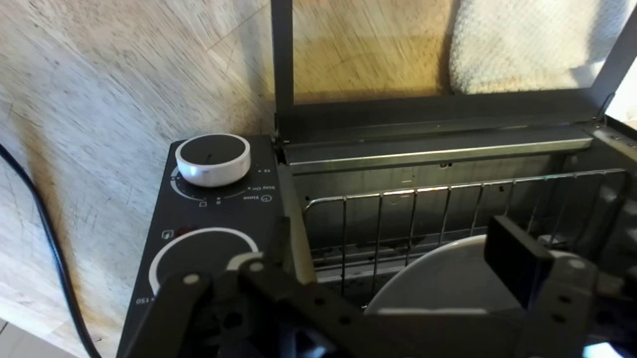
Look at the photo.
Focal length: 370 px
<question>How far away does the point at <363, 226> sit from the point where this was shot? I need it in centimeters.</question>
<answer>roughly 30.5 centimetres</answer>
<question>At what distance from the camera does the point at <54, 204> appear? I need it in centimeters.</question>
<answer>roughly 27.6 centimetres</answer>
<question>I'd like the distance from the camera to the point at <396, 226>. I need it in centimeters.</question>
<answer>roughly 31.3 centimetres</answer>
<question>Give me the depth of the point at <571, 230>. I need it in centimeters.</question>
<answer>roughly 32.1 centimetres</answer>
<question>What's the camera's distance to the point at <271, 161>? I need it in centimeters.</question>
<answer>roughly 23.3 centimetres</answer>
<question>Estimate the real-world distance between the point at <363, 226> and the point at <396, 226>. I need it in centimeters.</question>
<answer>roughly 3.1 centimetres</answer>
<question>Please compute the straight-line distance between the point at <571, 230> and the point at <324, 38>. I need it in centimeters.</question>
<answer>roughly 26.8 centimetres</answer>
